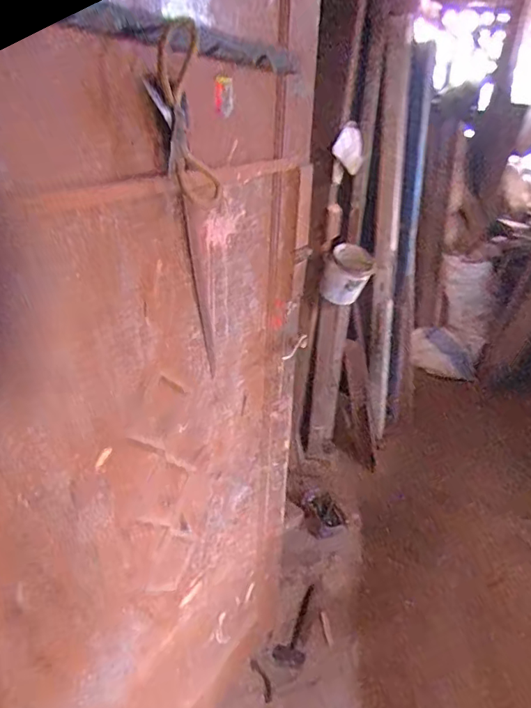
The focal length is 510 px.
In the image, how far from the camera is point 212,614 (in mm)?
1135

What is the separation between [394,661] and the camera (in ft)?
4.966

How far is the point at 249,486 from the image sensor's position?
107.6 cm

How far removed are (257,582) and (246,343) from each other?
64.6 cm

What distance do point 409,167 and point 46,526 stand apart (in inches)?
69.85

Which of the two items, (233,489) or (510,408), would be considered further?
(510,408)

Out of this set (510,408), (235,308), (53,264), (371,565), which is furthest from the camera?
(510,408)

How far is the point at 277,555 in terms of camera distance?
1256 mm

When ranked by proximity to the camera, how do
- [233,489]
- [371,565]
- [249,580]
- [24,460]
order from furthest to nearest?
1. [371,565]
2. [249,580]
3. [233,489]
4. [24,460]

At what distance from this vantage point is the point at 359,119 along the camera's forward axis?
1.664m

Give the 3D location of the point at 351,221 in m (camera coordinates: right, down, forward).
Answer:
(0.324, -0.500, 1.925)

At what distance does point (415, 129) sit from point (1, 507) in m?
1.830

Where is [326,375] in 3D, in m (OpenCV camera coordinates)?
(0.272, 0.095, 2.283)

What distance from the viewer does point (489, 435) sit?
6.937 feet

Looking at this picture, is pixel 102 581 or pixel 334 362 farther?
pixel 334 362

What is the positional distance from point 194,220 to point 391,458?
172.4 cm

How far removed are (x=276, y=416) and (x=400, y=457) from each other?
4.202ft

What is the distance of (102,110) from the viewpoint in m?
0.437

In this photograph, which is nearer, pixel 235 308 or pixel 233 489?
pixel 235 308

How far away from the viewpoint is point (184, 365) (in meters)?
0.791

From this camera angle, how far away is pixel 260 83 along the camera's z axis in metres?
0.712

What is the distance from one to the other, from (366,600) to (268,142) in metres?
1.505

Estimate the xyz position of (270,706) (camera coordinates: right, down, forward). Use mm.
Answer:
(14, 957, 1388)
